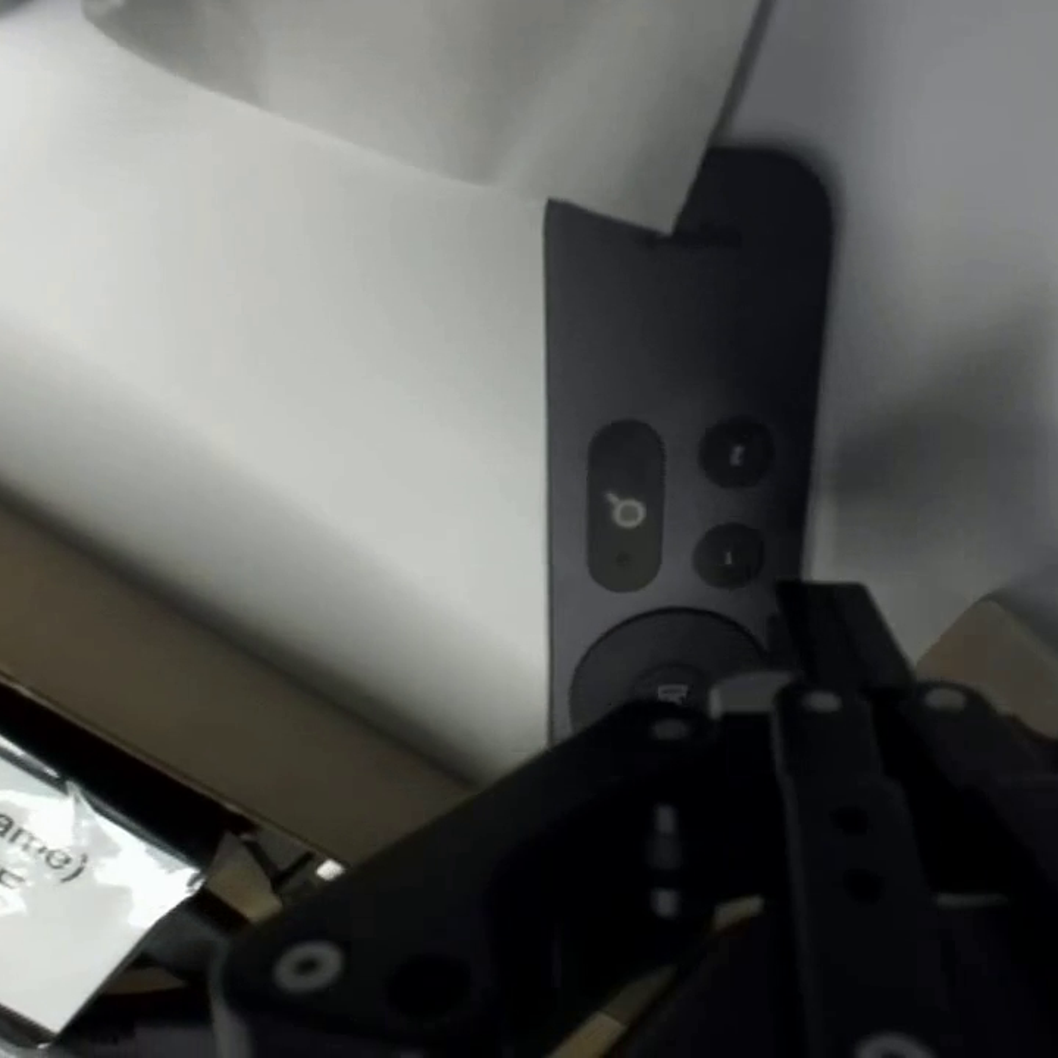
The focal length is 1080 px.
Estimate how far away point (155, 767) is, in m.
0.17
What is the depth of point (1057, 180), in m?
0.18
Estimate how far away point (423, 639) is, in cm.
20.1
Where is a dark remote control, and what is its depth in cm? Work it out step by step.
Pixel: (686, 338)
Endpoints: (547, 443), (810, 441)
Size in pixels = √((810 - 547)² + (443 - 441)²) = 263 px
Physical size ≈ 4.5 cm
Distance = focal length · physical size / size in pixels = 1080 · 4.5 / 263 = 18.5 cm
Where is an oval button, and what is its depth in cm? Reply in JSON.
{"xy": [628, 507], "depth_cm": 18.8}
